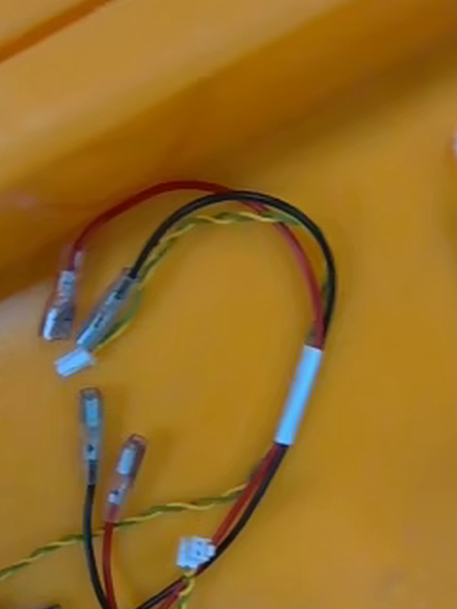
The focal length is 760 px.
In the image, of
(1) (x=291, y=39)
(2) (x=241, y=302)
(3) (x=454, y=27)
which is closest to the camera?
(1) (x=291, y=39)

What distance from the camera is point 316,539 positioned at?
182 millimetres

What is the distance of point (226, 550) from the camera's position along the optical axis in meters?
0.185

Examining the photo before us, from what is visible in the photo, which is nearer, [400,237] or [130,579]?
[400,237]

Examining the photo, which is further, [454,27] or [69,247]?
[69,247]

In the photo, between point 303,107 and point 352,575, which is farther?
point 352,575

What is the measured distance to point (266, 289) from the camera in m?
0.173

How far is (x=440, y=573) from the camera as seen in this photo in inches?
7.08

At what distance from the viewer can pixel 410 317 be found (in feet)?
0.558

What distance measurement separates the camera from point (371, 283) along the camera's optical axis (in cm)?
17.0

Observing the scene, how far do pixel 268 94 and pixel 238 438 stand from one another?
8.3 cm

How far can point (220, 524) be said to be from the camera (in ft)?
0.601

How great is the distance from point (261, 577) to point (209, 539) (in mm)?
16

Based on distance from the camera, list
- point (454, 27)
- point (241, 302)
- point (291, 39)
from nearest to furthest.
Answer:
1. point (291, 39)
2. point (454, 27)
3. point (241, 302)

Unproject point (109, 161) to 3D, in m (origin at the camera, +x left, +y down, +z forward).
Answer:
(0.020, -0.024, 0.128)

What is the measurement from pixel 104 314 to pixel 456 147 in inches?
3.38

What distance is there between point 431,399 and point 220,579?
0.069m

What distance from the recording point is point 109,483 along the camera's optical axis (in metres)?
0.185

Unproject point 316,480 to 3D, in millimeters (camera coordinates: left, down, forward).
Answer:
(-21, 42, 179)

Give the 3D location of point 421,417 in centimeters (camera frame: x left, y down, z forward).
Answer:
(-4.5, 2.6, 17.4)

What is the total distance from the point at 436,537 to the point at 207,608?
0.060m

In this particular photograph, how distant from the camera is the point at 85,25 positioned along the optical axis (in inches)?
4.11

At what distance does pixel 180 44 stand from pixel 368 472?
4.44 inches
